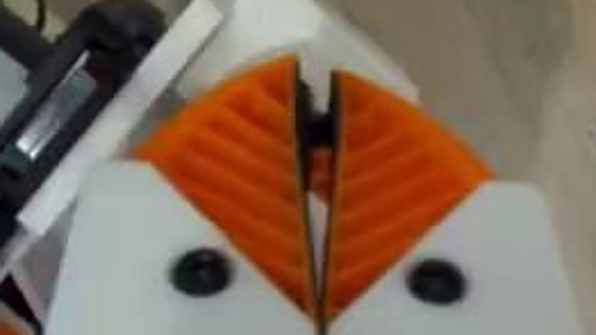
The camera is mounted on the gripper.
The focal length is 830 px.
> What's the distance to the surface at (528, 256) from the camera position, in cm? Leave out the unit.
14.3
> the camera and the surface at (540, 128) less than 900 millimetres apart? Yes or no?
yes
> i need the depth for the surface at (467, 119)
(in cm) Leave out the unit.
38.1
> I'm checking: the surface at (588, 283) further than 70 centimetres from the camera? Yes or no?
no
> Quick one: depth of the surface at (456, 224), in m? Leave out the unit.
0.155
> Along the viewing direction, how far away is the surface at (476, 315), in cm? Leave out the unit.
13.1
